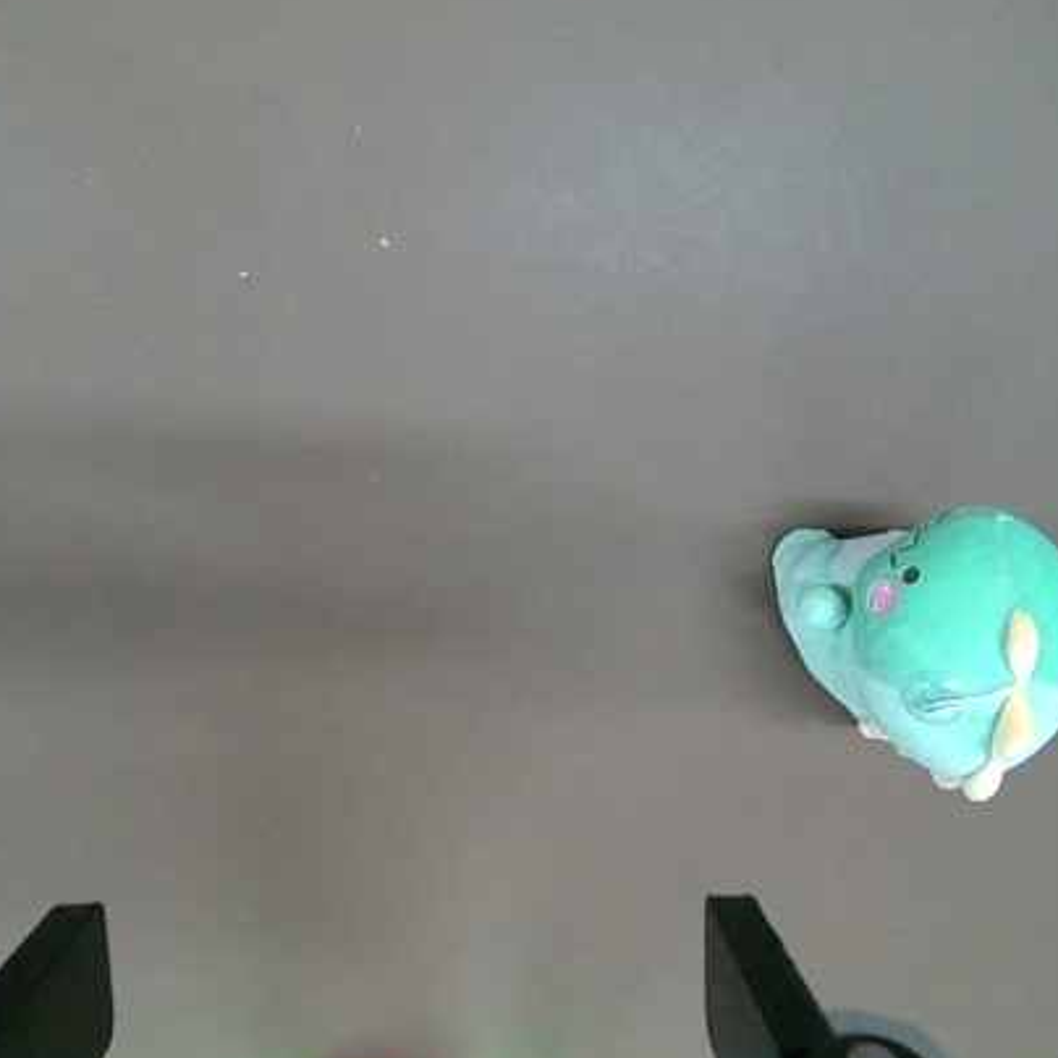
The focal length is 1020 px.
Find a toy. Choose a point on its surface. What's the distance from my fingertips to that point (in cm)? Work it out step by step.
Where the fingertips would meet: pixel (408, 917), depth ≈ 16.4 cm
Toy: pixel (944, 629), depth ≈ 44.2 cm
Forward = object depth - fingertip depth = 44.2 - 16.4 = 27.8 cm
Right of the fingertips ≈ 21.6 cm
Down from the fingertips ≈ -2.4 cm
Straight-line distance = √(forward² + right² + down²) = √(27.8² + 21.6² + (-2.4)²) = 35.3 cm
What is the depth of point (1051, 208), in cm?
55.4
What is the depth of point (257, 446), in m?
0.60
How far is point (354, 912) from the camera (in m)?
0.68
